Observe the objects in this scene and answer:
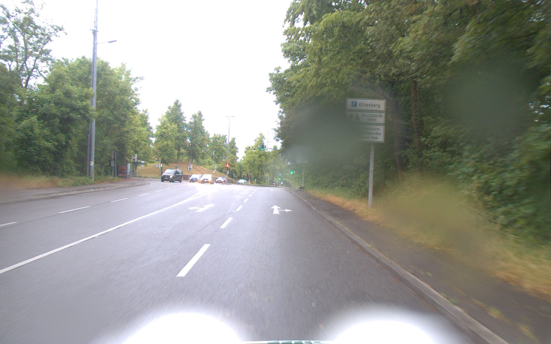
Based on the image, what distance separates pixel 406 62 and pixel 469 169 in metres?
5.60

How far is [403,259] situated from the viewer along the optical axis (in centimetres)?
772

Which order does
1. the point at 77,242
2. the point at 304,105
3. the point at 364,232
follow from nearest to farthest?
the point at 77,242
the point at 364,232
the point at 304,105

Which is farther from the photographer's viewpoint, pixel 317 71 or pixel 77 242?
pixel 317 71

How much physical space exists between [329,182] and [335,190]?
7003 millimetres

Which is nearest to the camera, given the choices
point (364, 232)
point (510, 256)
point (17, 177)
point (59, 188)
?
point (510, 256)

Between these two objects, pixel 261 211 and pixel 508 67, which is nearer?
pixel 508 67

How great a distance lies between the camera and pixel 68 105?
33.9 metres

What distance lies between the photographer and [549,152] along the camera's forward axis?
24.9 feet

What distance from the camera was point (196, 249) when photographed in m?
9.02

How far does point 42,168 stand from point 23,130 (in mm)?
3087

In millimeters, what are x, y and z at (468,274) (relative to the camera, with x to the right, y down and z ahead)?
(2682, 1436, 6605)

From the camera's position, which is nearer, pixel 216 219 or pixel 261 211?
pixel 216 219

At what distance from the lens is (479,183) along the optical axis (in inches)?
384

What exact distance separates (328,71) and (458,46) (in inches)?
320

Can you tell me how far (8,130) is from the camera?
25637mm

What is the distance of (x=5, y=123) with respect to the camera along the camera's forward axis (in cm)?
2682

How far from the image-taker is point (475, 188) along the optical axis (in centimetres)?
987

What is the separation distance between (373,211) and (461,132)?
3.83 m

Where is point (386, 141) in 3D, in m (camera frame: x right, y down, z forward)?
(4.74, -1.20, 20.72)

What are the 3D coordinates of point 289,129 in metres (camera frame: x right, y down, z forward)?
(0.69, -2.76, 33.77)

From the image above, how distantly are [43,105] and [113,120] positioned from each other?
9.31m

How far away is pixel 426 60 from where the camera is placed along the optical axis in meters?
12.7
